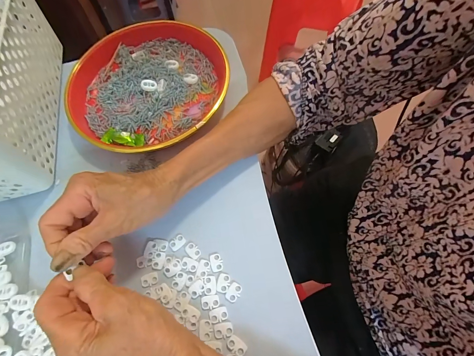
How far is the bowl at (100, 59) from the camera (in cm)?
35.1
